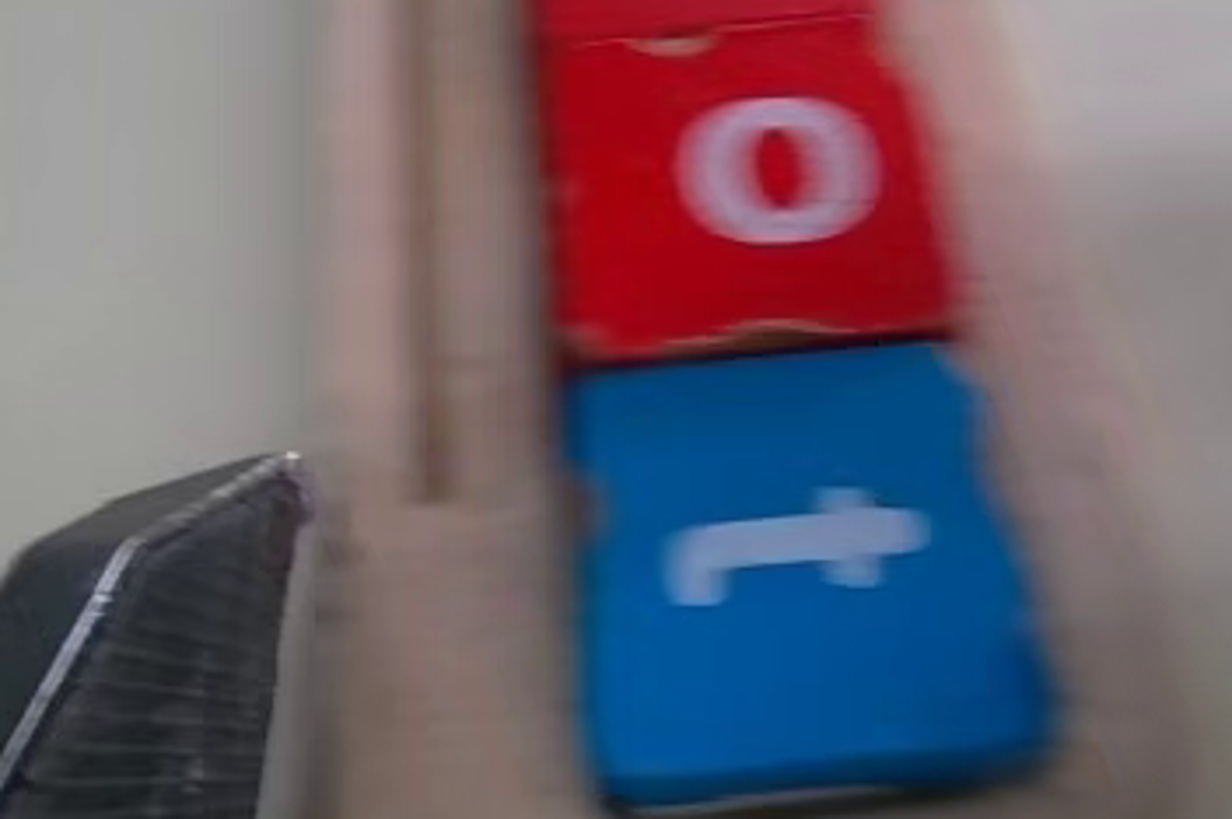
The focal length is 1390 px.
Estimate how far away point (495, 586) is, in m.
0.104
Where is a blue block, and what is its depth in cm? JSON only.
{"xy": [803, 579], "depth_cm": 10.0}
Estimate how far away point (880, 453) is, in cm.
10.3
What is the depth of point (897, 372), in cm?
10.6
